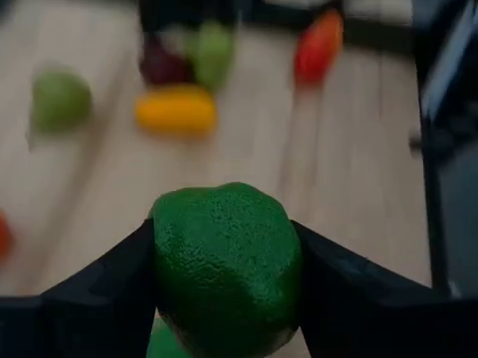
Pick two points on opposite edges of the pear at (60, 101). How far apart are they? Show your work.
True size ≈ 8.7 cm
Opposite edges: (58, 132), (64, 69)
Size in the image = √((64 − 58)² + (132 − 69)²) = 63 px
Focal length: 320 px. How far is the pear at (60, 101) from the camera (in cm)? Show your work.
Distance from the camera = focal length × true size / size in the image = 320 × 8.7 / 63 = 44.2 cm
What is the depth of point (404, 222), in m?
0.422
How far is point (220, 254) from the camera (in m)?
0.081
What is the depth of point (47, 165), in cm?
44.2
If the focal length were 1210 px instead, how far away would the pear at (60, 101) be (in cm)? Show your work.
Distance from the camera = focal length × true size / size in the image = 1210 × 8.7 / 63 = 167.1 cm
